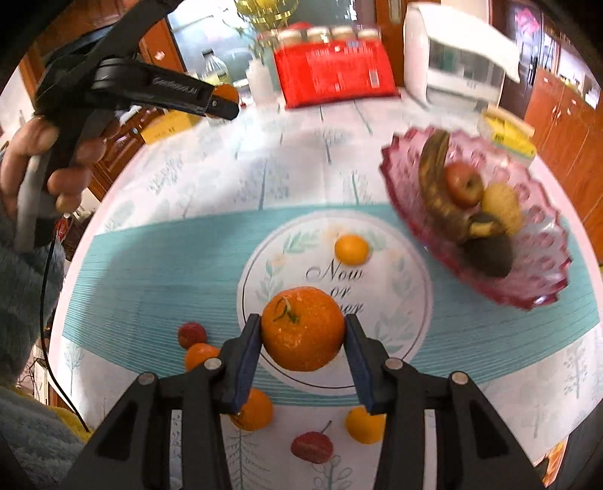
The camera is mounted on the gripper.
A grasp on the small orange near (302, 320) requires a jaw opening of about 3.9 centimeters.
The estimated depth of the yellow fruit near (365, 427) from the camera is 14.0 centimeters.
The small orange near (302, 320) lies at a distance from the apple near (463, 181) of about 25.4 centimeters.
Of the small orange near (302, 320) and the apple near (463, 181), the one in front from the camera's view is the small orange.
